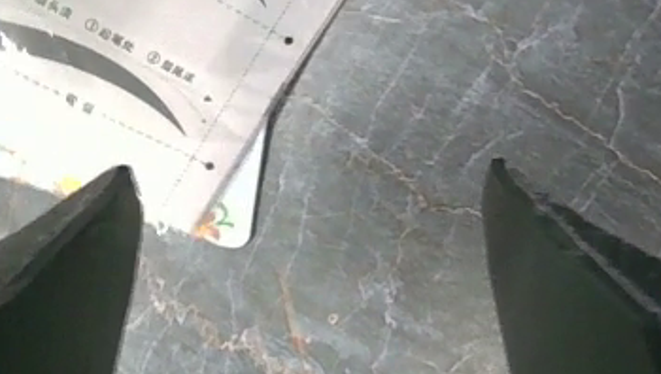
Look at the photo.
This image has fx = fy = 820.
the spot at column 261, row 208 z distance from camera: 0.21 metres
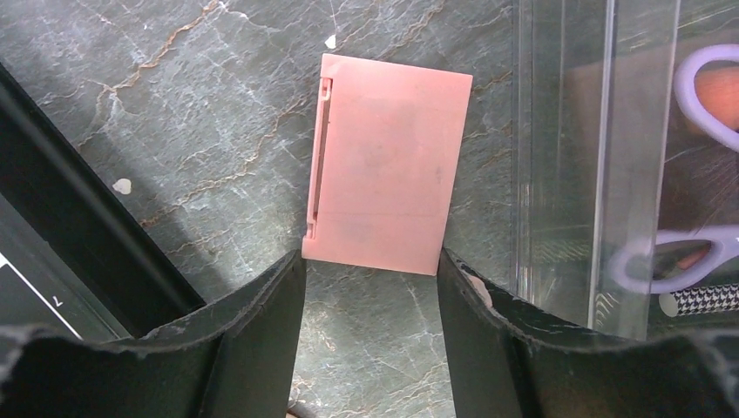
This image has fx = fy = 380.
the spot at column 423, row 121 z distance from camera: 0.13 metres
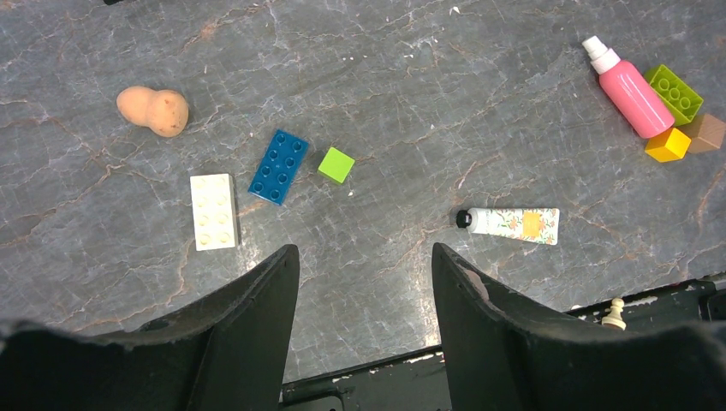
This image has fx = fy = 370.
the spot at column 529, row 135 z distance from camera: 0.39 metres
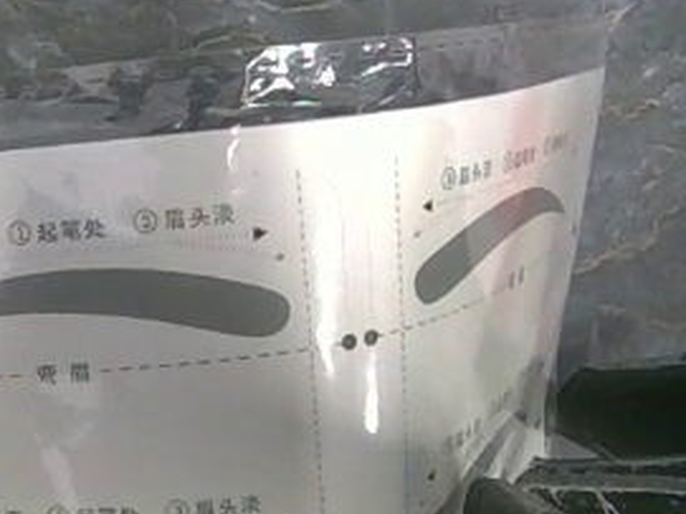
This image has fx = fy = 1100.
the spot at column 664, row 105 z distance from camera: 0.21 metres
